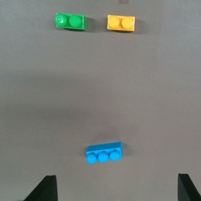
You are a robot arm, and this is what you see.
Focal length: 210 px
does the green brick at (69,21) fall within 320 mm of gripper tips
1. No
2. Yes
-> 1. No
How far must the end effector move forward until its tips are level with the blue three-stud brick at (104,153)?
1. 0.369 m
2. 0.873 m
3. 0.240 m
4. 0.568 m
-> 1. 0.369 m
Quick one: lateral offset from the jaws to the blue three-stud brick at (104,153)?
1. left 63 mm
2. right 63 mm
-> 1. left 63 mm
